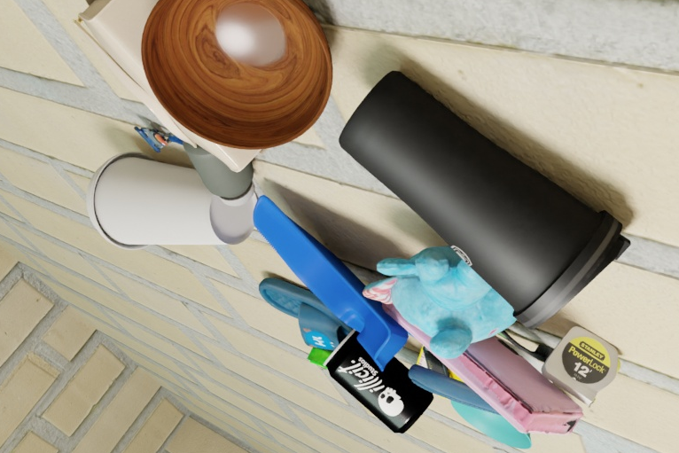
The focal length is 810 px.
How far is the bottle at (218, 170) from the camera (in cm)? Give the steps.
Opposite edges: (184, 150), (253, 173)
Actual span ≈ 8.0 cm
Span in pixels = √((253 − 184)² + (173 − 150)²) = 73 px
Depth = focal length × actual span ÷ span in pixels = 810 × 8.0 ÷ 73 = 88.8 cm
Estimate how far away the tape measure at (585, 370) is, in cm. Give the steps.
Opposite edges: (556, 346), (609, 384)
Actual span ≈ 6.5 cm
Span in pixels = √((609 − 556)² + (384 − 346)²) = 65 px
Depth = focal length × actual span ÷ span in pixels = 810 × 6.5 ÷ 65 = 81.0 cm
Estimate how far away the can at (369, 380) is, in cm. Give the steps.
Opposite edges: (339, 346), (420, 417)
Actual span ≈ 15.0 cm
Span in pixels = √((420 − 339)² + (417 − 346)²) = 108 px
Depth = focal length × actual span ÷ span in pixels = 810 × 15.0 ÷ 108 = 112.5 cm
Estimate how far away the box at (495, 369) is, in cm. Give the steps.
Opposite edges: (391, 304), (543, 433)
Actual span ≈ 20.6 cm
Span in pixels = √((543 − 391)² + (433 − 304)²) = 199 px
Depth = focal length × actual span ÷ span in pixels = 810 × 20.6 ÷ 199 = 83.8 cm
